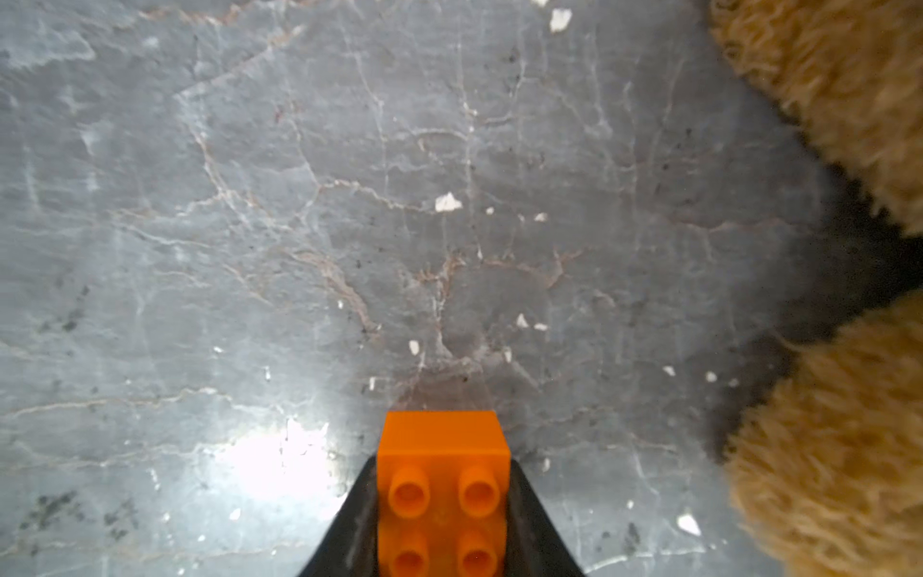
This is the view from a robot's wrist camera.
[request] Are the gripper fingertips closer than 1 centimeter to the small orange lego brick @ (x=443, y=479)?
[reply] no
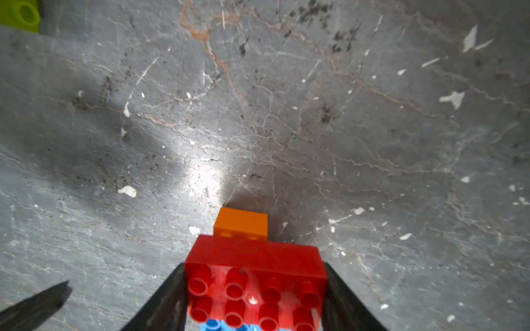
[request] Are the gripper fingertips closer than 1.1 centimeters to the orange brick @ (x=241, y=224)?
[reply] no
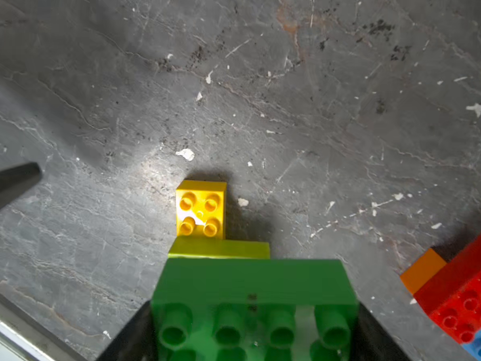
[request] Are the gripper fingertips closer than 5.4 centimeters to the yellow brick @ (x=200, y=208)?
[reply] no
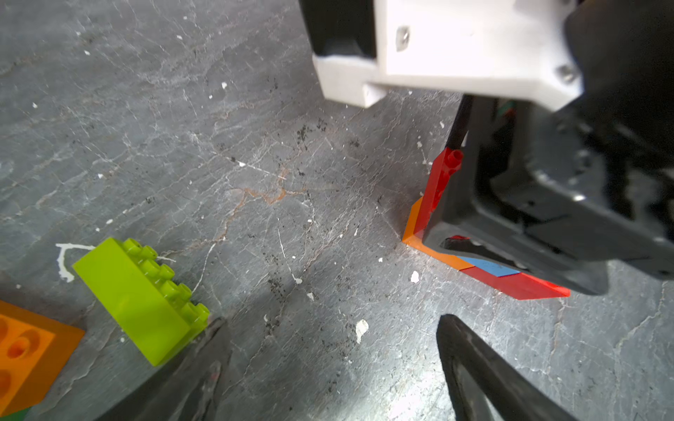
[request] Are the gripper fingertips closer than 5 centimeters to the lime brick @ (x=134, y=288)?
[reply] no
